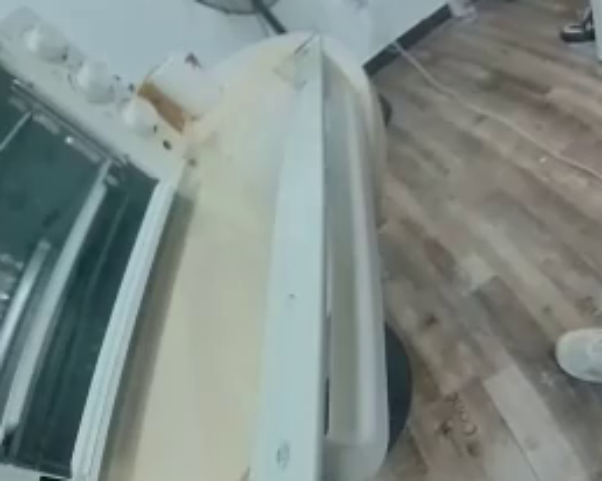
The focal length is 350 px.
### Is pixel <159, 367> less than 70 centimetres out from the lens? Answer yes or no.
Yes

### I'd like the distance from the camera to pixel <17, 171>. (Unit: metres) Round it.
About 0.34 metres.

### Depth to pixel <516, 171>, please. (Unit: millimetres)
It's roughly 1072 millimetres from the lens.

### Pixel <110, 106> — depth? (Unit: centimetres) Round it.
It's 35 centimetres away.

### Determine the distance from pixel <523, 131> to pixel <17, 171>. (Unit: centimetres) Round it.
My estimate is 137 centimetres.

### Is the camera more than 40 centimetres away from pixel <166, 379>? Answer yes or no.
No

